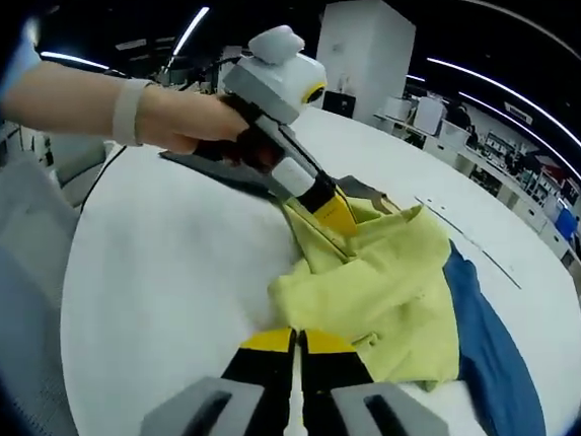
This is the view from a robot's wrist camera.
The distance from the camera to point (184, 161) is 0.370 meters.
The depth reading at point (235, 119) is 0.140 meters.
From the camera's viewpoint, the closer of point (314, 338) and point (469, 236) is point (314, 338).
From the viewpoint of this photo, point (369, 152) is 0.554 meters away.
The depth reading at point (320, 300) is 0.146 meters.
